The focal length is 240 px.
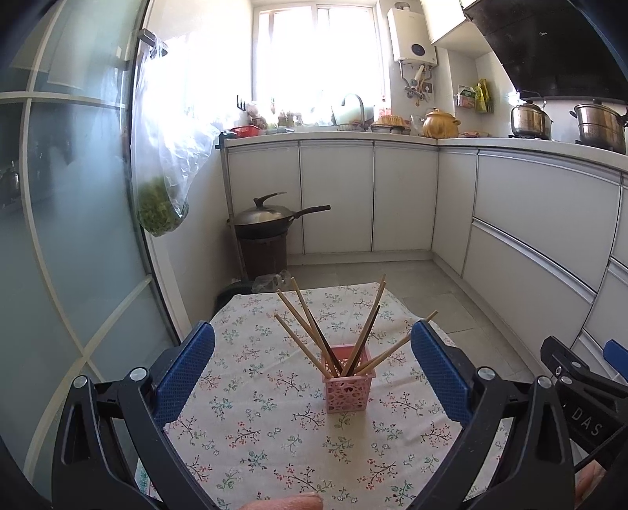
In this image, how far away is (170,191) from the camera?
1.065 feet

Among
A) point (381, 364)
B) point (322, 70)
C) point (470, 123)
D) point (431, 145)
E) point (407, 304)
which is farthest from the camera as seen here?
point (322, 70)

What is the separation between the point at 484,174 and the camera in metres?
0.810

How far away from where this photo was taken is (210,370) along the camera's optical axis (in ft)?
1.407

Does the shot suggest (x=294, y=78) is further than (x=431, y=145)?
Yes

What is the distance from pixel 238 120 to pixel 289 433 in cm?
164.9

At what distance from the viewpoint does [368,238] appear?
1397 mm

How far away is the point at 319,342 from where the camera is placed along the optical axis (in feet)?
1.144

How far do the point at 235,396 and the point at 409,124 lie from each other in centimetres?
177.6

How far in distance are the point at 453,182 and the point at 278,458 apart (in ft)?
4.342

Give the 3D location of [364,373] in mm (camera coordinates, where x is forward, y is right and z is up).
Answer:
(309, 72, -166)

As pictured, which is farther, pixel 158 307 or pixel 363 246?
pixel 363 246

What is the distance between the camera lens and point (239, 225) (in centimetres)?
102.5

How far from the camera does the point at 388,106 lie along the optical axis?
5.069 ft

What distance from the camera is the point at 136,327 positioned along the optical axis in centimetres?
36.5

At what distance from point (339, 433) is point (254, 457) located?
0.139m

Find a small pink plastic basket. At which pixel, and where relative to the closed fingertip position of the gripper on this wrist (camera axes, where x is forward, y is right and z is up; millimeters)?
(347, 379), offset (173, 47, -136)

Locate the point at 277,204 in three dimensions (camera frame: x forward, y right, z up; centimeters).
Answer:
(130.0, -19.9, 28.4)
